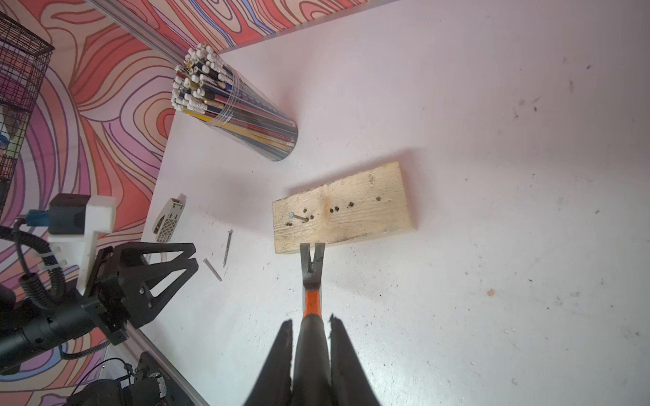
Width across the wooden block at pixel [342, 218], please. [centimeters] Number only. 8.0
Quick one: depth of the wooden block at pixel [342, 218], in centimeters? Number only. 30.6
